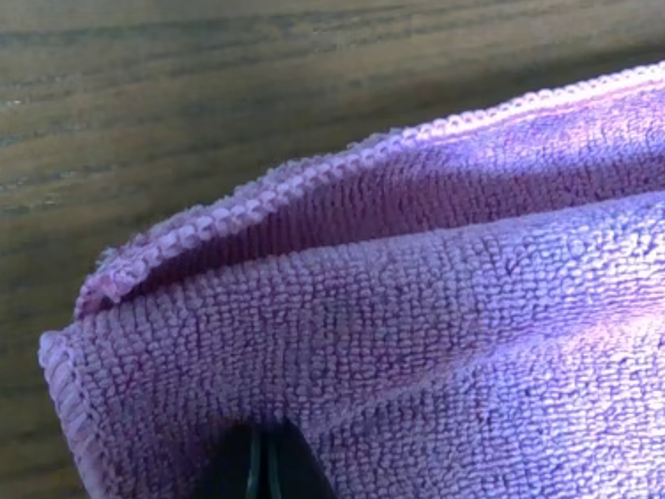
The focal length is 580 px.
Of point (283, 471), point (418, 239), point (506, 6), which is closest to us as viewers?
point (283, 471)

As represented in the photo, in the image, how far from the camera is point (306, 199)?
9.8 centimetres

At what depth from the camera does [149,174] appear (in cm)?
10.2

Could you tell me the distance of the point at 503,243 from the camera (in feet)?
0.312

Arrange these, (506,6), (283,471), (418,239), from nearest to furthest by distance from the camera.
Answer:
(283,471)
(418,239)
(506,6)

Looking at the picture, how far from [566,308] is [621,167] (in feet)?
0.122

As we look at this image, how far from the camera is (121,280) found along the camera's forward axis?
83 millimetres

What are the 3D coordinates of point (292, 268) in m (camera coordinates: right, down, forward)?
(-0.006, 0.003, 0.087)

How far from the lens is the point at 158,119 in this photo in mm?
104

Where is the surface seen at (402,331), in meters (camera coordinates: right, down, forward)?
(0.010, 0.013, 0.090)

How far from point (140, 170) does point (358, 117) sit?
4.3cm

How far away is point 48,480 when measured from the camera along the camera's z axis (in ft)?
0.298

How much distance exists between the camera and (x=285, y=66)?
0.111 metres

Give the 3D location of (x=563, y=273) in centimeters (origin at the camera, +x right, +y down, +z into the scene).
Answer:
(3.6, 0.4, 9.6)

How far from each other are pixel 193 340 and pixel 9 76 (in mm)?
61

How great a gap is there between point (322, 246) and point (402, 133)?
0.024 metres

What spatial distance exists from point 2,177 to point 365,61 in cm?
7.2

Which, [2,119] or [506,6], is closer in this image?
[2,119]

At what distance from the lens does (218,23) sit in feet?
0.357

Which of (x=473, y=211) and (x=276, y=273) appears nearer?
(x=276, y=273)

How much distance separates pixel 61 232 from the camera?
0.097m

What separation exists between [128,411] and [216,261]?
0.027 meters
